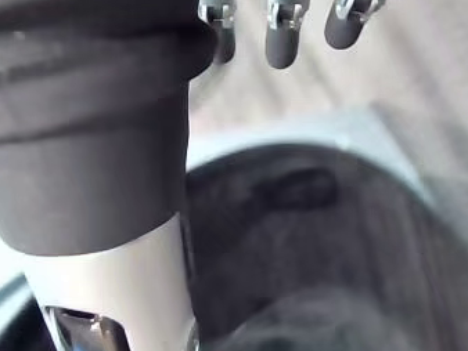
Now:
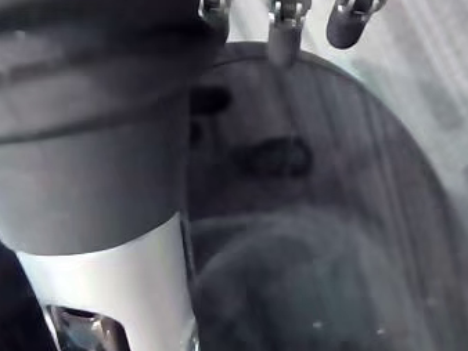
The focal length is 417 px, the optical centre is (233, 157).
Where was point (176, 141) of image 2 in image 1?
on the gripper
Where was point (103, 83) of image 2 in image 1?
on the gripper
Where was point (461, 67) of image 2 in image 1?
out of view
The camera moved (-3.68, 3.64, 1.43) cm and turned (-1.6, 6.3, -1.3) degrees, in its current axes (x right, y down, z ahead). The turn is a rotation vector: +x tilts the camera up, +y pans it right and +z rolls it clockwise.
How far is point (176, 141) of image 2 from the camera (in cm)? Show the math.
Match in image 1: it moves with the camera, so can't triangulate
Depth by eye ≈ 7.8 cm
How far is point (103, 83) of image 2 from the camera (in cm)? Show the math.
Match in image 1: it moves with the camera, so can't triangulate
Depth by eye ≈ 6.0 cm
